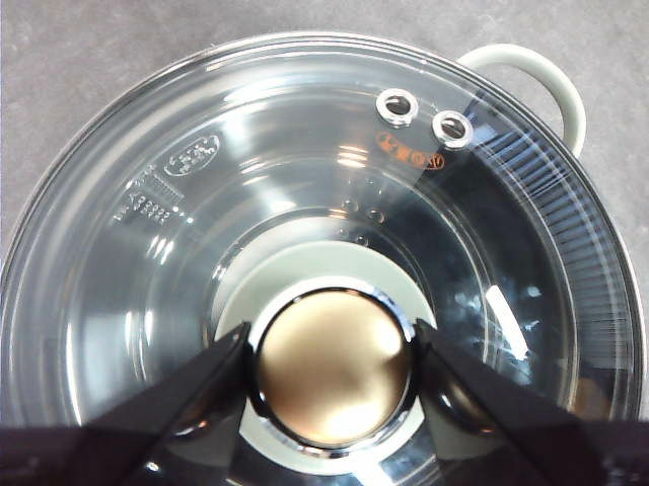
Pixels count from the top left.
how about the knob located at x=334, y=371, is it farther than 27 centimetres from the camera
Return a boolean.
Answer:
false
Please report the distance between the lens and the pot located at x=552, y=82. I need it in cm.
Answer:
It's 20.4 centimetres away.
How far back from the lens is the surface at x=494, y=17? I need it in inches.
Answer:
The surface at x=494, y=17 sits about 13.5 inches away.
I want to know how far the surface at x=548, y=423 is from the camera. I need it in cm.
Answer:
Depth: 8.7 centimetres.
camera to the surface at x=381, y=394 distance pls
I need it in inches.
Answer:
I'd estimate 4.6 inches.
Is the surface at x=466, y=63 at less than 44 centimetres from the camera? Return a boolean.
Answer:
true
